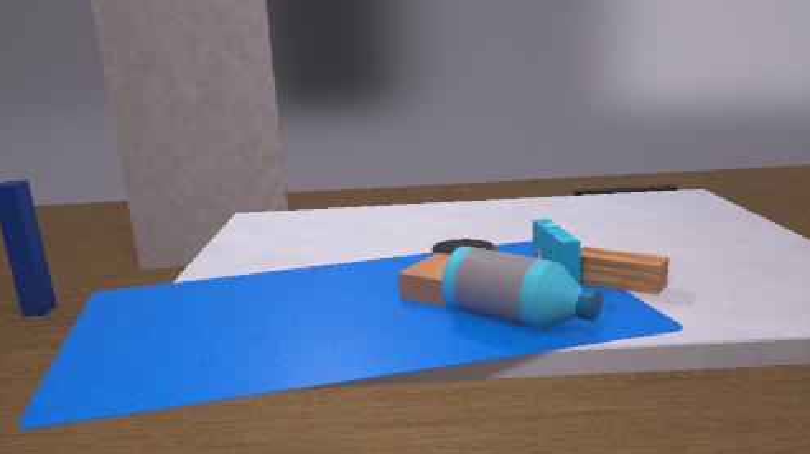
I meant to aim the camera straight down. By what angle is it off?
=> 75 degrees.
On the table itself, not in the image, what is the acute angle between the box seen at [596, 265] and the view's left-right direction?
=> 34 degrees.
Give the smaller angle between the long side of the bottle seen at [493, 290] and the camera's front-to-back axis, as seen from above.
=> 51 degrees.
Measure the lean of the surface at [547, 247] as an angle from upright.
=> 0 degrees.
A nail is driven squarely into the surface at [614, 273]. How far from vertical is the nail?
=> 90 degrees.
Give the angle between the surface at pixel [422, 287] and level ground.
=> 89 degrees.
